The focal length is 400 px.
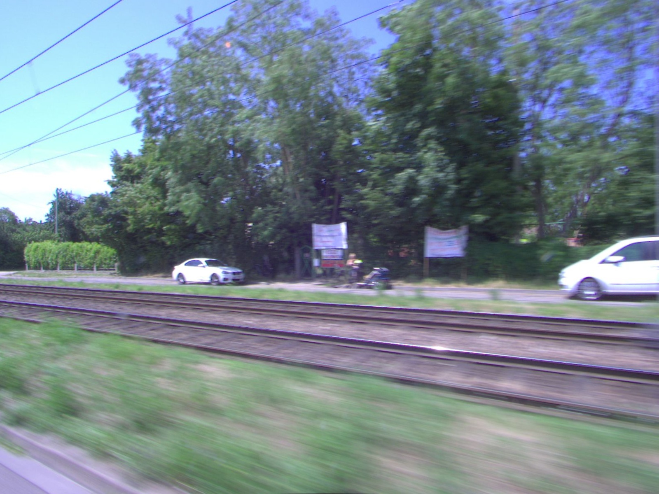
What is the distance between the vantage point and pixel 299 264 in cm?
2311

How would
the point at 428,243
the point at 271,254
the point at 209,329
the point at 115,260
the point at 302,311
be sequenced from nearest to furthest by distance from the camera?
1. the point at 209,329
2. the point at 302,311
3. the point at 428,243
4. the point at 271,254
5. the point at 115,260

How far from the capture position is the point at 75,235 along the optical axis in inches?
2363

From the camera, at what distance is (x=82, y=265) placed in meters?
35.4

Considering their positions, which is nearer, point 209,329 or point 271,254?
point 209,329

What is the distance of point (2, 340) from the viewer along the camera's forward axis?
5813 millimetres

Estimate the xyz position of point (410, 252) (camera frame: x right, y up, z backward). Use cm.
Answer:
(399, -25, -1989)

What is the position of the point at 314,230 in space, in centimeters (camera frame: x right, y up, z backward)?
(-81, 87, -2258)

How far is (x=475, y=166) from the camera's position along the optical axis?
18057 millimetres

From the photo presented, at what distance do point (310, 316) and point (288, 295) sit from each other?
387 cm

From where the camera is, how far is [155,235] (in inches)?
1111

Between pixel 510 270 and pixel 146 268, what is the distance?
25308 mm

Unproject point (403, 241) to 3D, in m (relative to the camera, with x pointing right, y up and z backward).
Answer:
(3.55, 0.25, -19.53)

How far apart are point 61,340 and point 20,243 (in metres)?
56.6

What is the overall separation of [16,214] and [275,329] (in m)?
59.9

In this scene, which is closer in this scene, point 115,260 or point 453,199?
point 453,199

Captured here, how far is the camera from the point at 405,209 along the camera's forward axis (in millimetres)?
17986

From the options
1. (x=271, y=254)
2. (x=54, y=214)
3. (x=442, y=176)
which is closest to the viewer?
(x=442, y=176)

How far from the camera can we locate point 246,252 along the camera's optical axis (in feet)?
82.5

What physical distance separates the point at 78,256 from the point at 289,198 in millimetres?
23065

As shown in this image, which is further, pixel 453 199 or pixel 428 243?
pixel 428 243

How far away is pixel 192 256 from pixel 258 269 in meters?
6.09

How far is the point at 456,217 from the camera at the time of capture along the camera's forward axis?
691 inches
